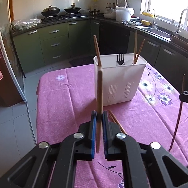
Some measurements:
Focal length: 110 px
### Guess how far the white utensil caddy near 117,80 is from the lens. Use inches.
Somewhere near 11.6 in.

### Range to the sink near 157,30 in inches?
Its depth is about 42.0 in.

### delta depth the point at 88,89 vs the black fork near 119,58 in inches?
by 4.6 in

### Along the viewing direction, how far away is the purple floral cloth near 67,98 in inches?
Estimated at 15.6 in.

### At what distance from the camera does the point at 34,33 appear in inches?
Estimated at 49.4 in.

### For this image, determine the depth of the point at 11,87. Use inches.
It's about 40.8 in away.

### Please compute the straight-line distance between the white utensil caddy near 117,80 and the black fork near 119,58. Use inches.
2.8 in

